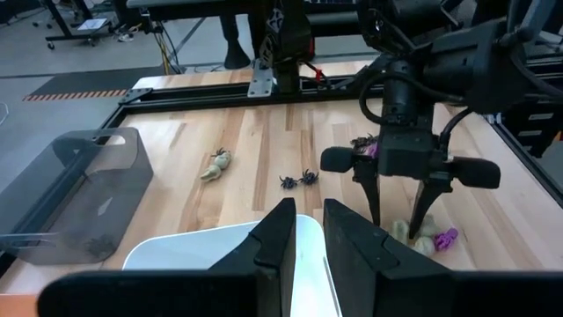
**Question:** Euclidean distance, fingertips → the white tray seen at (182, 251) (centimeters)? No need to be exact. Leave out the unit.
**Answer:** 24

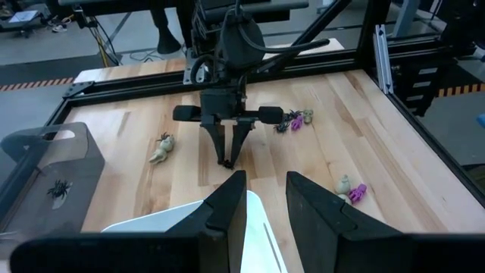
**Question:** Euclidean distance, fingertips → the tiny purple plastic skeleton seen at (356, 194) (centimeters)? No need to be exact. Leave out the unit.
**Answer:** 30

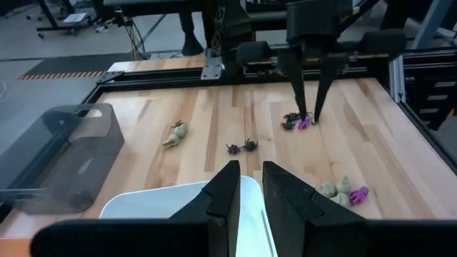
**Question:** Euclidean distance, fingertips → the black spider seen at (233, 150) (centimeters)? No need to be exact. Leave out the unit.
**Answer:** 33

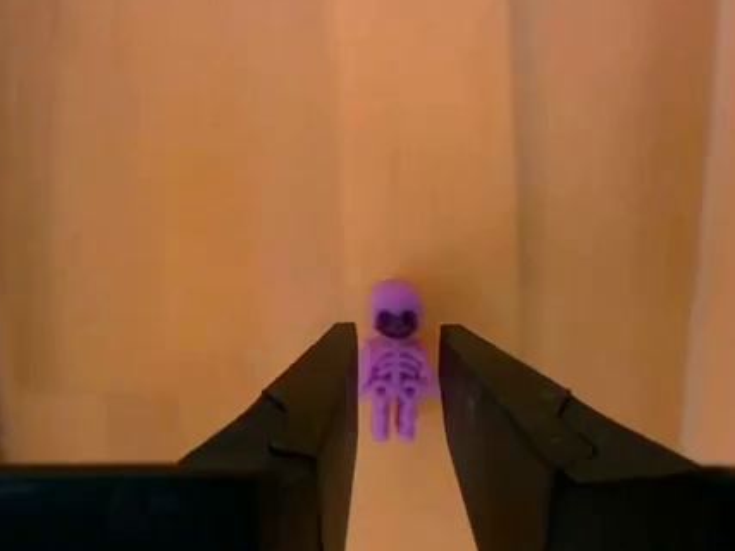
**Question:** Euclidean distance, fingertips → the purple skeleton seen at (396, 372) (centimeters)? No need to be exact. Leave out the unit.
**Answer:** 1

